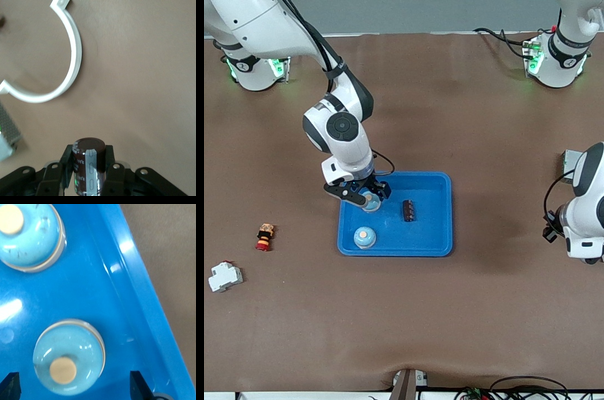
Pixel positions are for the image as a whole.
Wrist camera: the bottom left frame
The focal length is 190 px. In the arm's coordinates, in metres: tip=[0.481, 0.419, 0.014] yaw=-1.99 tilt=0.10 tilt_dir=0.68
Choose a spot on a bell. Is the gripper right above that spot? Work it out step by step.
Bell: pixel (69, 357)
Spot straight below the gripper: (74, 374)
Offset right in the image ≈ 0.001 m
Offset up in the image ≈ 0.023 m
Image right, in the arm's axes = (cos(yaw), sin(yaw)) = (cos(-1.99), sin(-1.99)) = (-0.407, -0.913)
Image up, in the arm's axes = (-sin(yaw), cos(yaw)) = (0.913, -0.407)
Move = offset right * image right + offset up * image up = 0.001 * (-0.407, -0.913) + 0.023 * (0.913, -0.407) = (0.021, -0.010) m
New position = tip + move = (0.481, 0.419) + (0.021, -0.010) = (0.502, 0.409) m
Distance to move = sqrt(0.021^2 + (-0.010)^2) = 0.023 m
Lined up (within 0.02 m)? 0.023 >= 0.02, so no
